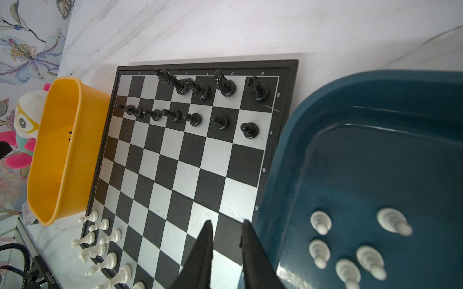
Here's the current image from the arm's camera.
In the wrist cam view, is the white pawn located at (89, 239) up or down from where the gripper points, and by how much in cm? Roughly is fine. -> Down: 18 centimetres.
For alignment with the blue tray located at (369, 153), how should the TCP move sideways and vertically in the tool frame in cm? Roughly is fine. -> Right: 12 centimetres, up: 2 centimetres.
Does reaching the board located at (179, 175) mean moving the hand left or right? -> Left.
How much further along its pointing direction must the tool tip go to reach the level of the board in cm? Roughly is fine. -> Roughly 10 centimetres.
What's the forward offset of the blue tray from the fingertips along the tool axis in cm? Roughly is fine. -> Roughly 5 centimetres.
The white pawn located at (89, 239), left of the hand or right of it? -> Left.
